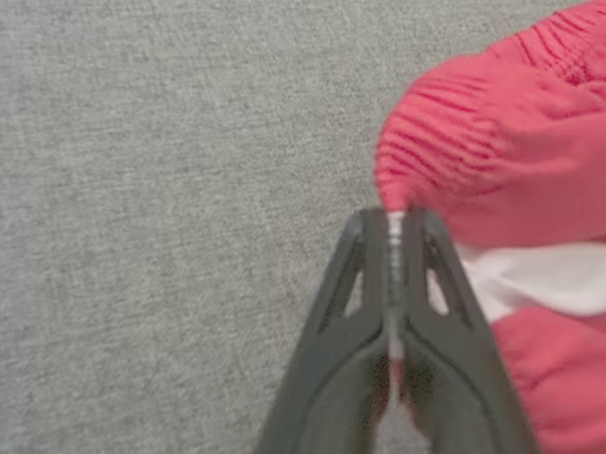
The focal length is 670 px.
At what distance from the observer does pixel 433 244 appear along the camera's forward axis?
0.300ft

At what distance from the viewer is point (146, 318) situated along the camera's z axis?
0.471 ft

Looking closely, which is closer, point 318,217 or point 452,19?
point 318,217

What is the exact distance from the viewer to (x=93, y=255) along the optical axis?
0.484 ft

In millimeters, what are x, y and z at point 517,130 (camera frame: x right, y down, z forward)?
(38, -17, 114)

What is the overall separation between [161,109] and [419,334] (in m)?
0.111

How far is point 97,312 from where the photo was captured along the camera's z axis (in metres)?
0.142

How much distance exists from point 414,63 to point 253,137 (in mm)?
58

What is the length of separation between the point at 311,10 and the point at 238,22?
23 mm

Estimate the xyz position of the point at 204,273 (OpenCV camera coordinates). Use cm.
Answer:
(-2.1, 1.0, 15.0)

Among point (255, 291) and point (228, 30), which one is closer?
point (255, 291)

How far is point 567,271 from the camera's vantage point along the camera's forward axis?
120mm

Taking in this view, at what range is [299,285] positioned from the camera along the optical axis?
0.153 metres

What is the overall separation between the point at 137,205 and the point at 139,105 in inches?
1.11

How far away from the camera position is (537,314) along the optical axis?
0.386ft

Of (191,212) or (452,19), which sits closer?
(191,212)

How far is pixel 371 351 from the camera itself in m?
0.079
